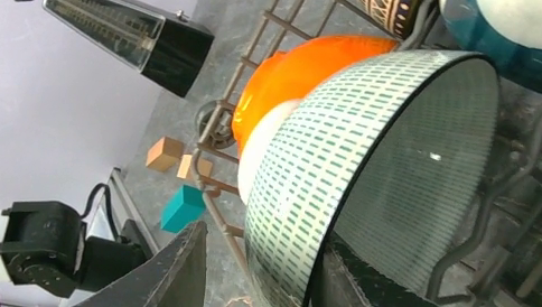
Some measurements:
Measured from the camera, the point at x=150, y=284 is 9.2 centimeters away.
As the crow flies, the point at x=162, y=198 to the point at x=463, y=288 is 43.1 centimeters.
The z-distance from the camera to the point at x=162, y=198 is 59.1 centimeters.
